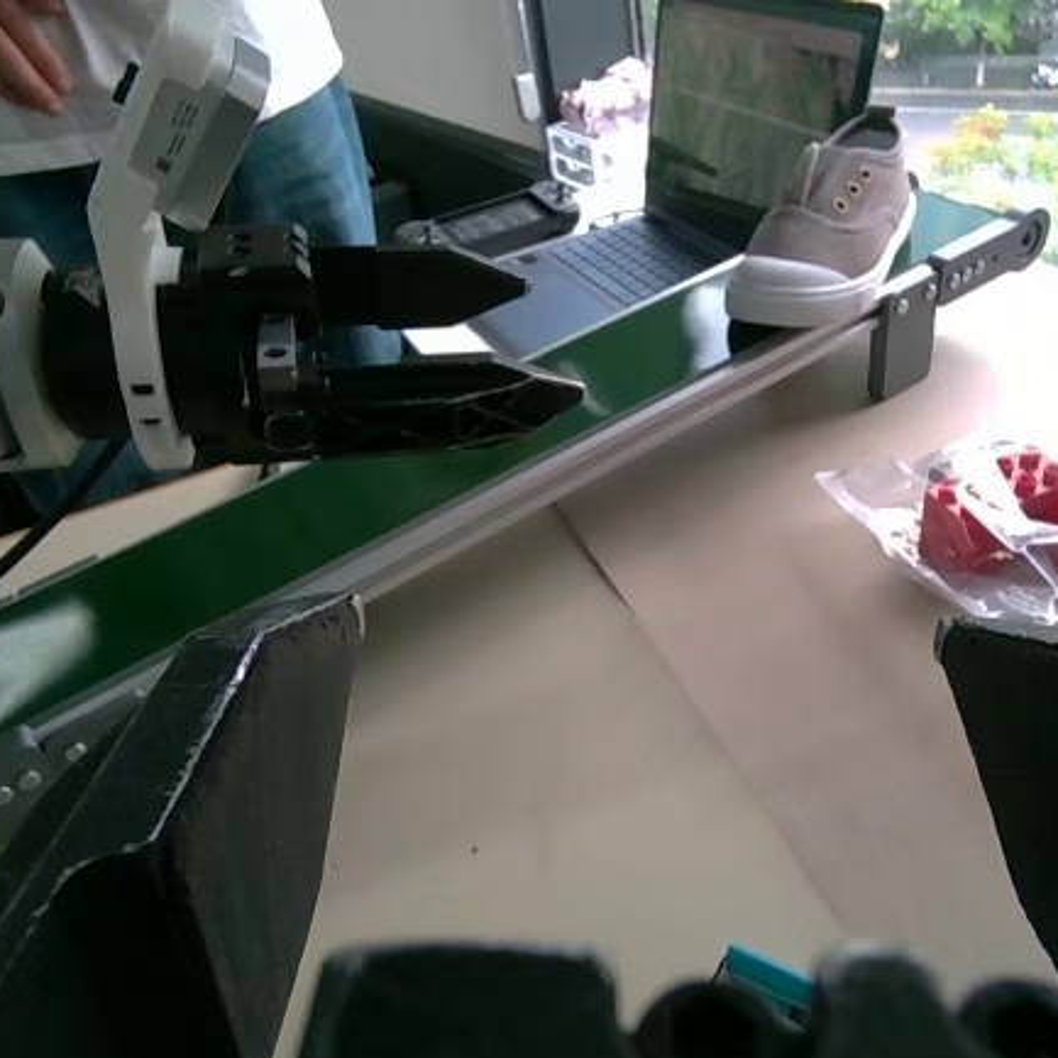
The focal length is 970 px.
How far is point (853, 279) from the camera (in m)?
0.498
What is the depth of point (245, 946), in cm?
6.7
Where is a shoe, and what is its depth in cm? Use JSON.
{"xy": [817, 262], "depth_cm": 48.8}
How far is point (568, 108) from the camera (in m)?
1.077
